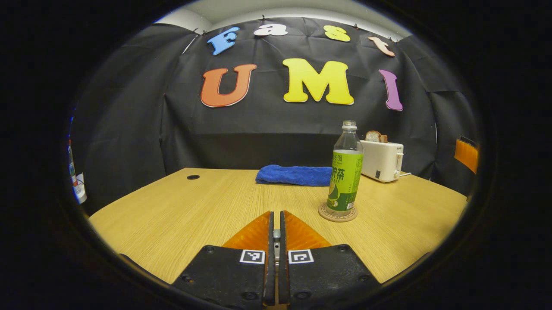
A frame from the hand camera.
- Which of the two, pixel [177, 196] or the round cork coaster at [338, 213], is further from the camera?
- pixel [177, 196]
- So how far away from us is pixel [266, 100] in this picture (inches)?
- 22.4 in
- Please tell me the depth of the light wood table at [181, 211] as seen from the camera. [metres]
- 0.229 m
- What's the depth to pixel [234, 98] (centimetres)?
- 57.7 cm
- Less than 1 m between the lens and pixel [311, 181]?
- yep
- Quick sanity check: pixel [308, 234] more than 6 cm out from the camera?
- yep
